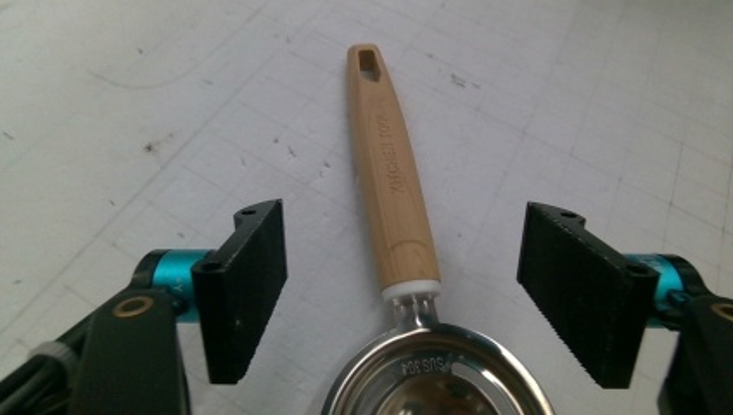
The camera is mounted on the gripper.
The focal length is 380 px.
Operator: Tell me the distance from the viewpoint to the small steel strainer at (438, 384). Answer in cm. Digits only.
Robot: 11.9
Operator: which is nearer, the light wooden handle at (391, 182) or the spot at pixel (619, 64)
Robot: light wooden handle at (391, 182)
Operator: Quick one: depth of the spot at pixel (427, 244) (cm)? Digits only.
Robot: 13.0
